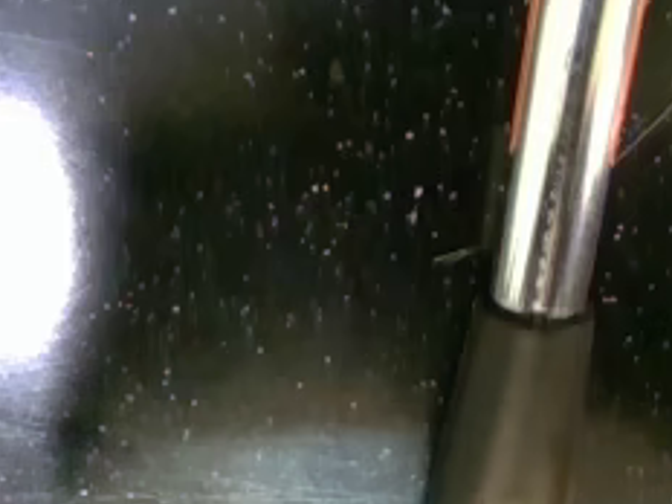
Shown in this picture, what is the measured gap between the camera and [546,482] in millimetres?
97

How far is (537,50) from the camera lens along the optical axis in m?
0.09

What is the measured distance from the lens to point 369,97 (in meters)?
0.10

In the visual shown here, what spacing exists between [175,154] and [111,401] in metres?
0.03

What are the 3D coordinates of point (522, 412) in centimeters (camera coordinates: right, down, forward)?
(1.9, 1.7, 9.5)

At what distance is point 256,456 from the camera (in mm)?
112

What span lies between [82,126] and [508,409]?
0.05m

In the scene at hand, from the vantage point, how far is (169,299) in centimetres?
10.7

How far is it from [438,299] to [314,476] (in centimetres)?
2.7

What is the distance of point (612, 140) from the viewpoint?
0.303 ft

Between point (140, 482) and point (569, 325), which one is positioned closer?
point (569, 325)

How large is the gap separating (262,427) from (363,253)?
2.5 cm

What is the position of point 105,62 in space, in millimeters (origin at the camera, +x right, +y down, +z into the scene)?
(-23, -19, 100)

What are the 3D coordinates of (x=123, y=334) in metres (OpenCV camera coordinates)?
(-0.024, 0.009, 0.109)

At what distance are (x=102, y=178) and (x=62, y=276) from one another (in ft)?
0.04

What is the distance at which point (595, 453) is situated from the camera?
0.358 ft

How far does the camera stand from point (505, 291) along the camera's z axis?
0.10 metres

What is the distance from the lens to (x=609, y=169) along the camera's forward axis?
0.310 feet
